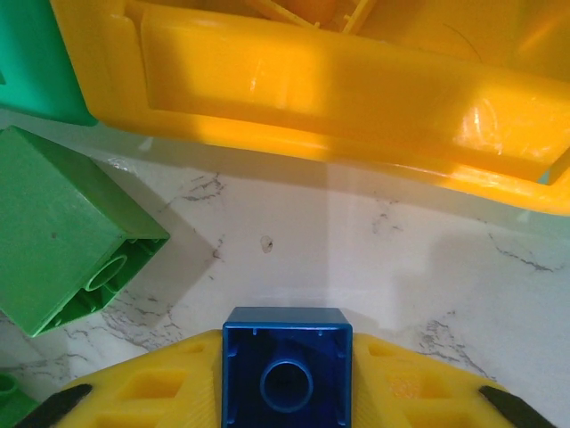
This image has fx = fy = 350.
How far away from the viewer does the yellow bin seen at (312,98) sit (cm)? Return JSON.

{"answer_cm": 7}

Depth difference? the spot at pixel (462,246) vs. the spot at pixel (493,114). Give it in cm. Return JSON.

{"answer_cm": 4}

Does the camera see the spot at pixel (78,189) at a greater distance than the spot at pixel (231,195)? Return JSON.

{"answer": false}

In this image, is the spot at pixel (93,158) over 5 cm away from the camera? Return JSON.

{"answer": true}

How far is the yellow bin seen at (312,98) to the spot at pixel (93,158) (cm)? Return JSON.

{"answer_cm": 8}

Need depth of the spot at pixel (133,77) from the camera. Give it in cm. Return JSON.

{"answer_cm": 7}

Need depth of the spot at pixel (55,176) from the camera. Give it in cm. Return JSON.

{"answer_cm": 8}

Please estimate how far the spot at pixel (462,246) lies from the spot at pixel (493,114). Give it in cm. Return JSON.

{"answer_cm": 5}

